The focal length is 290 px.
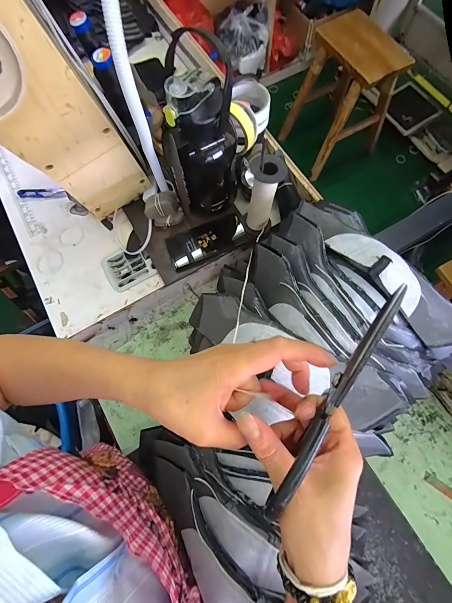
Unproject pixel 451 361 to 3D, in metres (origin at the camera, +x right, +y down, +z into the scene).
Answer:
(0.340, 0.091, 0.425)

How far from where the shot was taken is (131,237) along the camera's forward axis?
23.15 inches

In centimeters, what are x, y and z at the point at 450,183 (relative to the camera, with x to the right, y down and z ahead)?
(113.2, -59.4, 142.0)

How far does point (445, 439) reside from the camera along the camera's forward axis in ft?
1.598

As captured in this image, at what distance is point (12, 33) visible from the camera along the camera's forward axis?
280 mm

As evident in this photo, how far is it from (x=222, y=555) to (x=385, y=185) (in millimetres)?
1774

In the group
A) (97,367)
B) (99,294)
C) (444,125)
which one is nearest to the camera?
(97,367)

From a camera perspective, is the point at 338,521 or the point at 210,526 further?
the point at 210,526

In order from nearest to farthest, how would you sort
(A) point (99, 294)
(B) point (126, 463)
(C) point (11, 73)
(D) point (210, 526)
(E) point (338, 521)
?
1. (E) point (338, 521)
2. (C) point (11, 73)
3. (D) point (210, 526)
4. (B) point (126, 463)
5. (A) point (99, 294)

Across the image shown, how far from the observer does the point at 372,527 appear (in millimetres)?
423

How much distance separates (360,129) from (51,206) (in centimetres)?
145.3

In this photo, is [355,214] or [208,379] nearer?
[208,379]

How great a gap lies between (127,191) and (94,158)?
0.097 m

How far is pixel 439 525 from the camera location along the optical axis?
447 millimetres

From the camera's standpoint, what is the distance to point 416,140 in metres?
1.583

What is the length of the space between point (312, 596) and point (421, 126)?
83.26 inches

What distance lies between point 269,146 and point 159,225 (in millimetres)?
268

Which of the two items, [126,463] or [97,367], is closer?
[97,367]

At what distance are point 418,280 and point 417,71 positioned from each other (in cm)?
220.9

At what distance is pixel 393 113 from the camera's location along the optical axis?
5.177 ft

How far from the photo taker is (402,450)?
0.482m

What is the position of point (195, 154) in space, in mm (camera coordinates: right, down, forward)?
(-50, -242, 470)

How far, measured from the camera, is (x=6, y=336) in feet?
0.978
